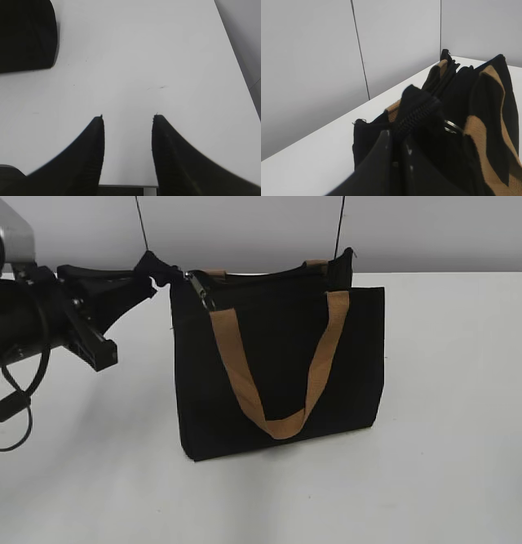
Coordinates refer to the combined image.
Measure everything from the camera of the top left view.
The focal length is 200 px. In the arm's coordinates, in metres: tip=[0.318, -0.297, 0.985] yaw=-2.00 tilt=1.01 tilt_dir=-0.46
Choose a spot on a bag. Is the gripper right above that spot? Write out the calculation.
Bag: pixel (24, 37)
Spot straight below the gripper: (122, 186)
Offset right in the image: about -0.166 m
Offset up in the image: about 0.221 m
Image right, in the arm's axes = (cos(yaw), sin(yaw)) = (cos(-2.00), sin(-2.00)) = (-0.416, -0.909)
Image up, in the arm's axes = (-sin(yaw), cos(yaw)) = (0.909, -0.416)
Move = offset right * image right + offset up * image up = -0.166 * (-0.416, -0.909) + 0.221 * (0.909, -0.416) = (0.270, 0.059) m
Goal = tip + move = (0.318, -0.297) + (0.270, 0.059) = (0.588, -0.238) m
Length of the move = sqrt(0.270^2 + 0.059^2) = 0.276 m
Lined up (within 0.02 m)? 0.276 >= 0.02, so no
